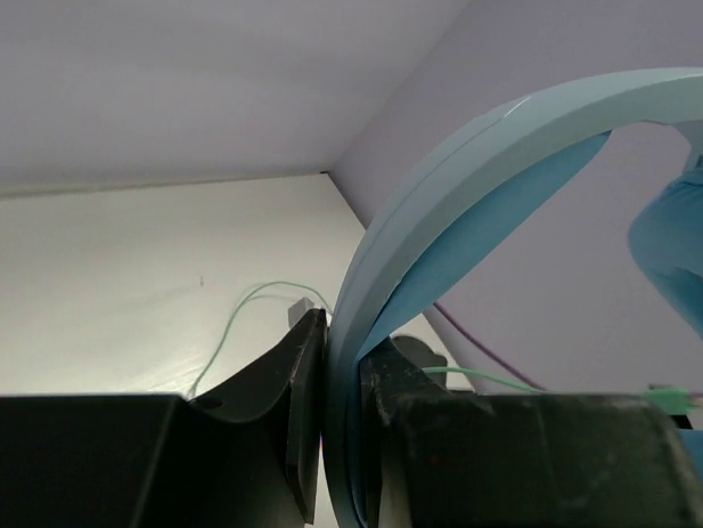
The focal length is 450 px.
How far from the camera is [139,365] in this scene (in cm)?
57.2

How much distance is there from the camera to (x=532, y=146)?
9.2 cm

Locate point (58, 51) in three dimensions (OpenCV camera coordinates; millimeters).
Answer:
(-314, -227, 482)

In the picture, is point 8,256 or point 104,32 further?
point 8,256

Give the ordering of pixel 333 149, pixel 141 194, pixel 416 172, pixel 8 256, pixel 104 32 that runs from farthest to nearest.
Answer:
pixel 333 149, pixel 141 194, pixel 8 256, pixel 104 32, pixel 416 172

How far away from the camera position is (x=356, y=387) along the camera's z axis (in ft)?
0.351

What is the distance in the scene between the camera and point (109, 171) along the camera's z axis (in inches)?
26.61

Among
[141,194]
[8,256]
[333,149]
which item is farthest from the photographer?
[333,149]

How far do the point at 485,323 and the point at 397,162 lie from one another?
394 mm

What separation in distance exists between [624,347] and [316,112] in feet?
2.293

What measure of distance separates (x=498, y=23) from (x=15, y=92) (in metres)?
0.744

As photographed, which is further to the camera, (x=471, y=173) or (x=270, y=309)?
(x=270, y=309)

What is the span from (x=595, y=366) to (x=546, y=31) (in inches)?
23.43

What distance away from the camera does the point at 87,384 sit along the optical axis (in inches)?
20.63

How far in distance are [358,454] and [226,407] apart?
53 mm

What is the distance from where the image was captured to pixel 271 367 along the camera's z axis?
0.095 metres

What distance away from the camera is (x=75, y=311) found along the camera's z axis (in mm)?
564

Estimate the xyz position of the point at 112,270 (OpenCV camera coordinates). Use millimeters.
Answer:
(-334, 10, 624)

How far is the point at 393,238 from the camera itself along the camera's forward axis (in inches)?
3.90

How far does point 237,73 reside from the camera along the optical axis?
652mm

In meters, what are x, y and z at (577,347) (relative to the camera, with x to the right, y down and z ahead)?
(0.418, 0.154, 0.812)

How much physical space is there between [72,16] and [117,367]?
39.3cm

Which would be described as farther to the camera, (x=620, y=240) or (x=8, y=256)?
(x=620, y=240)
